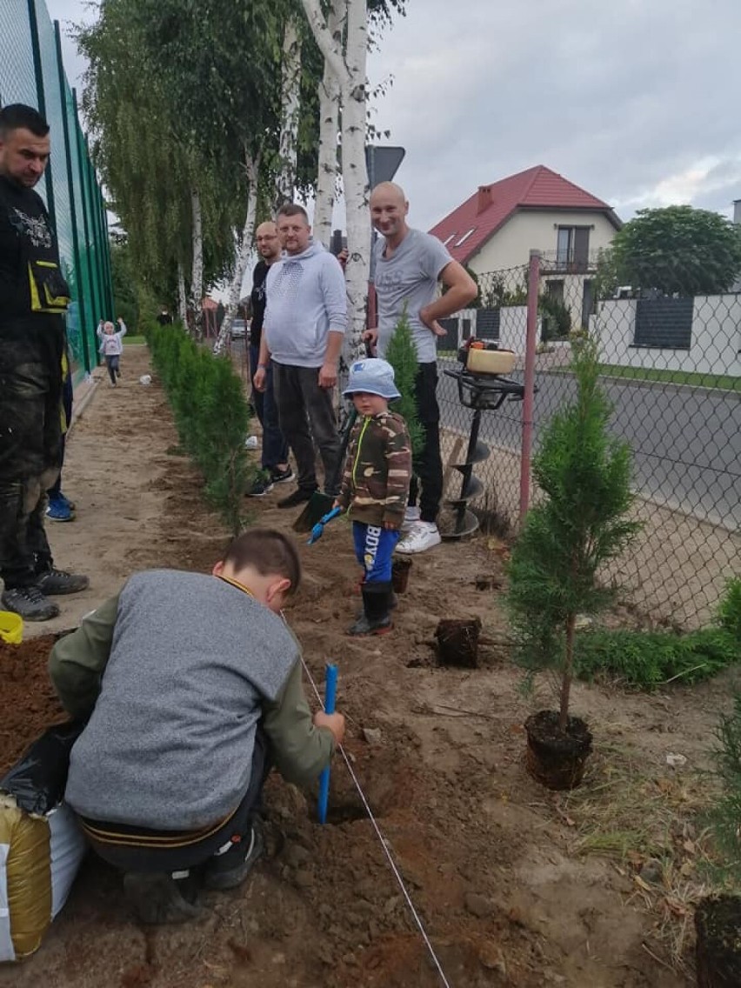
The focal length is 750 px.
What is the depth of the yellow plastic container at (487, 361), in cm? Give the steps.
Endpoints: (467, 359), (515, 364)
Actual size ≈ 31.0 cm
Size in the image = √((515 - 467)² + (364 - 359)²) = 48 px
Distance from the camera = focal length × actual size / size in the image = 750 × 31.0 / 48 = 484.4 cm
